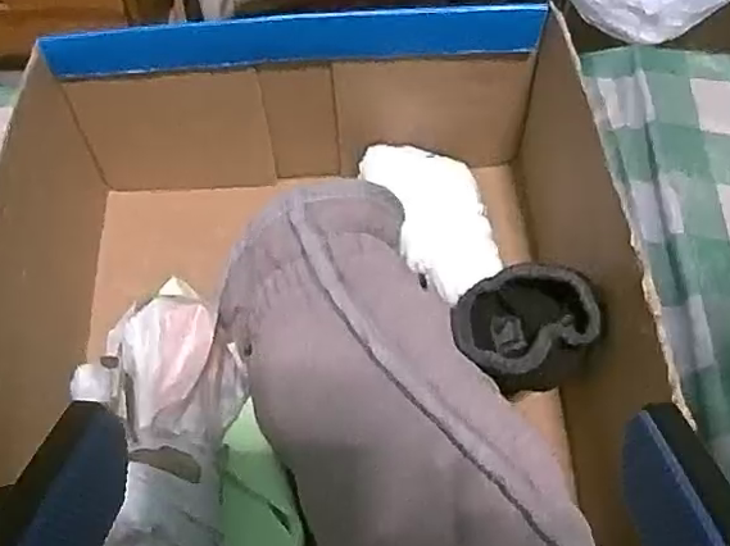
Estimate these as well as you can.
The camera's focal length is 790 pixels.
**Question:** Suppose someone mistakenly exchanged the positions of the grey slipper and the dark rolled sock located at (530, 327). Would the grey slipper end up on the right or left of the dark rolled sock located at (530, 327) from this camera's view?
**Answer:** right

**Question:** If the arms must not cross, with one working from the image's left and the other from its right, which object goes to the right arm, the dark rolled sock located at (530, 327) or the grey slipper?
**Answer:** the dark rolled sock

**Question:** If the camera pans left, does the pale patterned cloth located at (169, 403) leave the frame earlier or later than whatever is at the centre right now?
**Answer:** later

